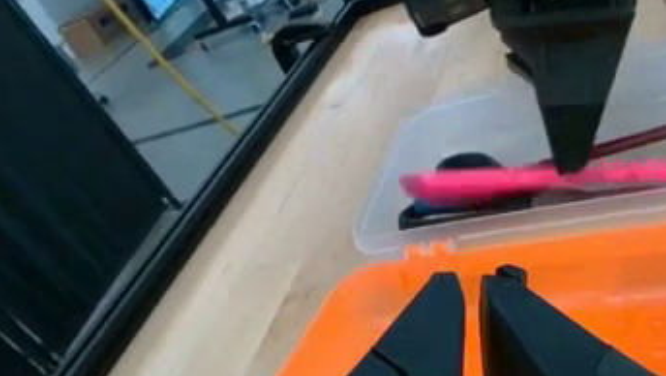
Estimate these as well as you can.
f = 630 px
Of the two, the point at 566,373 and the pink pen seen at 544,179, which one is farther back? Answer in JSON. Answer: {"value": "pink pen seen at 544,179"}
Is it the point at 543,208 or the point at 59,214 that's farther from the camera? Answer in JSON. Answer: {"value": "point at 59,214"}
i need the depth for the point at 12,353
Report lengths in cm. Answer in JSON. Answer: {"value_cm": 178.8}
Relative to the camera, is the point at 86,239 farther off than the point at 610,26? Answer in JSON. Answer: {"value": true}
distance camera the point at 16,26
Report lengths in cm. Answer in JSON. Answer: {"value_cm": 215.4}
